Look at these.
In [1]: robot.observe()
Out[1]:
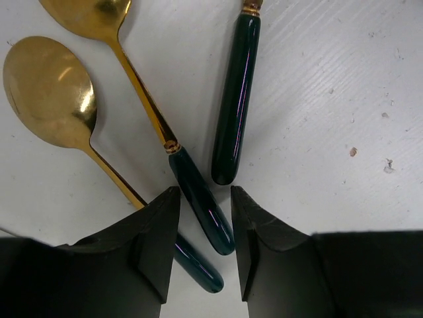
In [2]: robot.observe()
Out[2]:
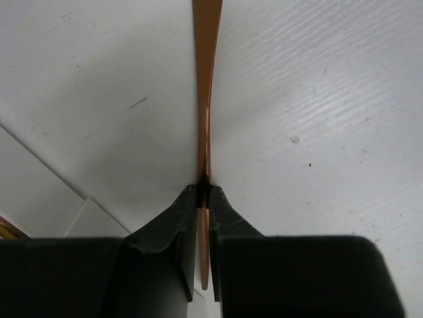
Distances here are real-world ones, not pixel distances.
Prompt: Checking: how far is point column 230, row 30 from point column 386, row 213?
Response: 14.7 centimeters

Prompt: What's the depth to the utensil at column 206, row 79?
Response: 12.0 centimeters

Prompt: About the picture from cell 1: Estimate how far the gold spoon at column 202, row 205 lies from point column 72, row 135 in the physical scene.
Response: 7.4 centimeters

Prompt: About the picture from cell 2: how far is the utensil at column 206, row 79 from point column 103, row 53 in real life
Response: 4.6 centimeters

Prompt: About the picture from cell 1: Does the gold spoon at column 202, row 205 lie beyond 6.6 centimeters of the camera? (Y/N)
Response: Y

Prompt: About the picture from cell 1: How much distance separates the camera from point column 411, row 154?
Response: 14.9 centimeters

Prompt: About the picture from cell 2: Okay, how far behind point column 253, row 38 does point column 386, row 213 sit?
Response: 5.1 centimeters

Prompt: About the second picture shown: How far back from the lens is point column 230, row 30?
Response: 11.0 centimeters

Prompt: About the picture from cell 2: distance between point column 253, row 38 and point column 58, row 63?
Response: 8.7 centimeters

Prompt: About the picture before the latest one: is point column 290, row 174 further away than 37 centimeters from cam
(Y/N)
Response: N

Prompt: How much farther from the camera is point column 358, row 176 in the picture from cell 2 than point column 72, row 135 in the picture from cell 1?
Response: 2.7 centimeters

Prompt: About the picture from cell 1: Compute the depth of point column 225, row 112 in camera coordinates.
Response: 12.2 centimeters

